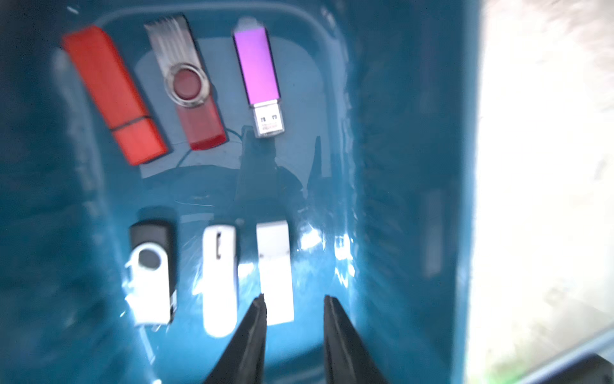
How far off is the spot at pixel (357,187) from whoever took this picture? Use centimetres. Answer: 12.4 cm
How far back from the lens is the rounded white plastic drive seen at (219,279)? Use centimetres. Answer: 11.5 cm
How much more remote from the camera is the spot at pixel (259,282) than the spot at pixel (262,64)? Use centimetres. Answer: 2.3 cm
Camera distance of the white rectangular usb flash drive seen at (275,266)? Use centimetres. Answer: 12.0 cm
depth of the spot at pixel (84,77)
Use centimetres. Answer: 9.1 cm
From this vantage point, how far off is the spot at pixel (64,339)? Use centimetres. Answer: 9.1 cm
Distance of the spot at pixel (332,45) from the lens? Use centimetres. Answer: 10.8 cm
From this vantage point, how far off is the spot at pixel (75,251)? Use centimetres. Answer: 9.6 cm
